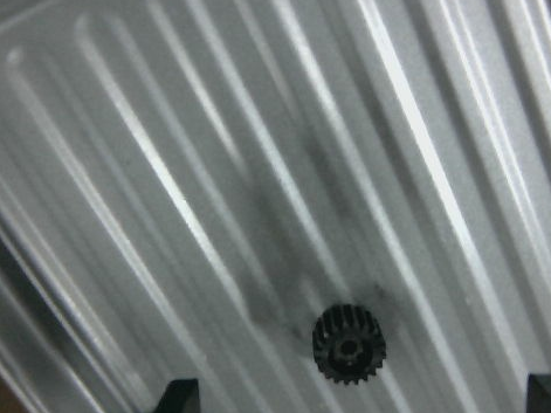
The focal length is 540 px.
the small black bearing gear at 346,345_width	2.2cm
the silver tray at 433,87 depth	15.2cm
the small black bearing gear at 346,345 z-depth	16.6cm
